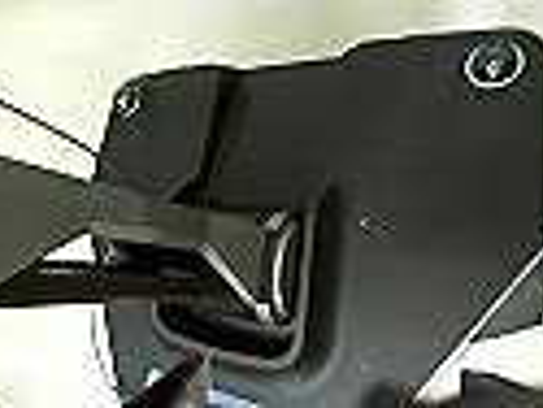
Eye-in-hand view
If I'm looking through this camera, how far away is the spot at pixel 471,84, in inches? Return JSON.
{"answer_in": 16.7}
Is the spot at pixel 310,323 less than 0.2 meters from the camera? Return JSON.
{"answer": false}
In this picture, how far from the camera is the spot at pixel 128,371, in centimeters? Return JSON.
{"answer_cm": 57.5}
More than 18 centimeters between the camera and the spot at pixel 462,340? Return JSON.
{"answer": true}
